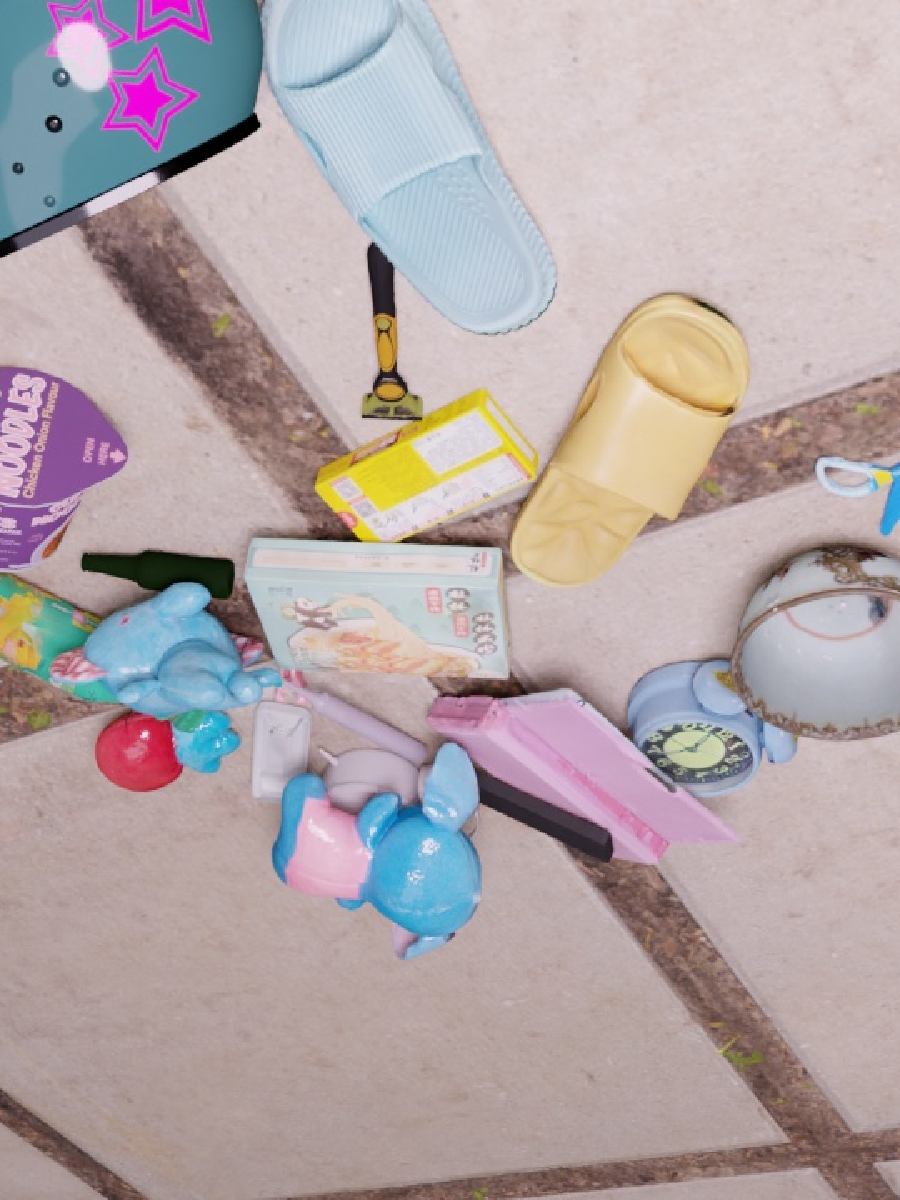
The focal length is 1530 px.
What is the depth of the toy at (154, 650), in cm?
119.8
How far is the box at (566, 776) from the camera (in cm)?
128.0
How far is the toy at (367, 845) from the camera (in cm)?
131.6
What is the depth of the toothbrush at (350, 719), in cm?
129.8
